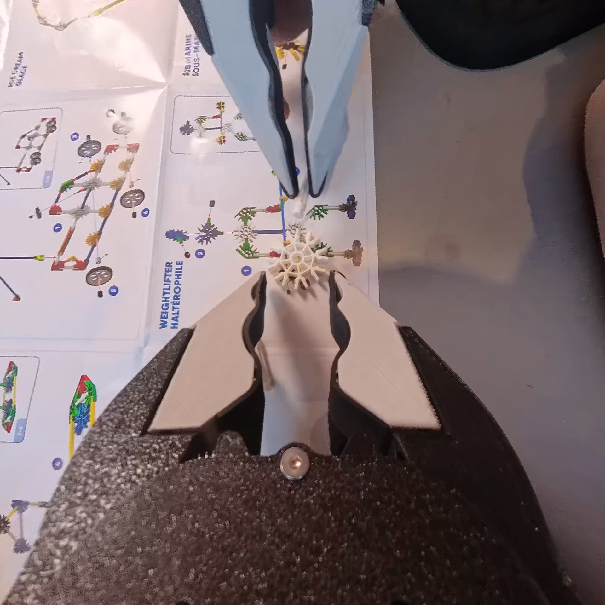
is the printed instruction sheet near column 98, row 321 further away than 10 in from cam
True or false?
false
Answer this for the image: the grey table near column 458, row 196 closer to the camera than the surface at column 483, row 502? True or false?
false
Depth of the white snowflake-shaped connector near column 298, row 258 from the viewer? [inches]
6.3 in
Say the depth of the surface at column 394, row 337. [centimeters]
9.1 cm
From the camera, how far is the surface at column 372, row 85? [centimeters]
17.5 cm
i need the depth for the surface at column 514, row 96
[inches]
6.5 in
